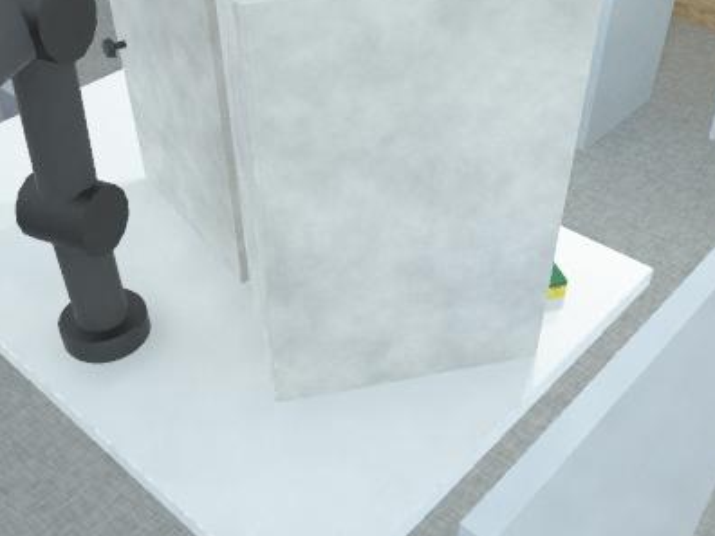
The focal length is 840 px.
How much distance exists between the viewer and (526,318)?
0.955m

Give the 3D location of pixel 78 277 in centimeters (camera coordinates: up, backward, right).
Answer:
(-1.0, -93.1, -31.1)

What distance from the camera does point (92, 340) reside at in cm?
97.5

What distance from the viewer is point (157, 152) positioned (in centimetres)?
118.6

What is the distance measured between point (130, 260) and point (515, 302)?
0.526m

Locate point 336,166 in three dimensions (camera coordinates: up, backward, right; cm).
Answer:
(9.1, -76.2, -1.9)

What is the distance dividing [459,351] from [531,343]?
8.9cm

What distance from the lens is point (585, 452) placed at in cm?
52.1

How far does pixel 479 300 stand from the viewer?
918 mm

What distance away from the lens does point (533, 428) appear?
76.18 inches

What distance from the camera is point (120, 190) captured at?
90.6cm

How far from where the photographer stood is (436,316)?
0.918 m

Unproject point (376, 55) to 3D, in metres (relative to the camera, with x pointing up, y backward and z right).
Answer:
(0.177, -0.701, 0.015)

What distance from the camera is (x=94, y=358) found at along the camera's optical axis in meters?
0.984
